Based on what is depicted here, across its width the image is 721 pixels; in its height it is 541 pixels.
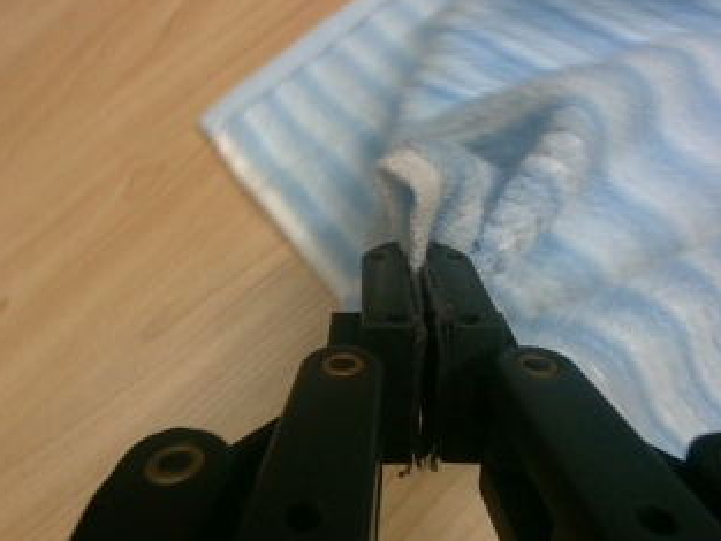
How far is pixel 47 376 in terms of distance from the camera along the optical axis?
0.198 metres

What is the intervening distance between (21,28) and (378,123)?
196 millimetres

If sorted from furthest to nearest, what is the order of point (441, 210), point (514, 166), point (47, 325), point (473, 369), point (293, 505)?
point (47, 325)
point (514, 166)
point (441, 210)
point (473, 369)
point (293, 505)

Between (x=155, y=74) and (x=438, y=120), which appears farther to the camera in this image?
(x=155, y=74)

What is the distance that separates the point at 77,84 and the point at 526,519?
0.873 feet

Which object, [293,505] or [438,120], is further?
[438,120]

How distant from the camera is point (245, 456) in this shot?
6.5 centimetres

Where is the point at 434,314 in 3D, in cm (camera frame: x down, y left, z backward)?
(0.8, -1.3, -8.9)

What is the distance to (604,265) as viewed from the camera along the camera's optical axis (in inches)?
6.93

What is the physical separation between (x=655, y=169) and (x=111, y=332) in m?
0.217

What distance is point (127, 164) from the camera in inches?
8.78

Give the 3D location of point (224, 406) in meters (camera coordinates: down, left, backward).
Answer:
(0.051, 0.051, -0.186)

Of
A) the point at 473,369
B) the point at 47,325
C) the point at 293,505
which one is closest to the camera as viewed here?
the point at 293,505

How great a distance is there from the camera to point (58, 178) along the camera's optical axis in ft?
0.737

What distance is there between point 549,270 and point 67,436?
0.189 metres

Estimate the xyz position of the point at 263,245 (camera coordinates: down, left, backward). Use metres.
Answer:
(-0.010, 0.039, -0.204)

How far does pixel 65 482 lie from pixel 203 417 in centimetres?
5.7

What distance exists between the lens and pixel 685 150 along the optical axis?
18.2 centimetres

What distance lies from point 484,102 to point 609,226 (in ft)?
0.209

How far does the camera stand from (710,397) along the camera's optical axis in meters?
0.167

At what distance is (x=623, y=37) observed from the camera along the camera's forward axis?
0.192 metres

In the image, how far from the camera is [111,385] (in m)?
0.193

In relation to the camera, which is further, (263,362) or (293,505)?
(263,362)
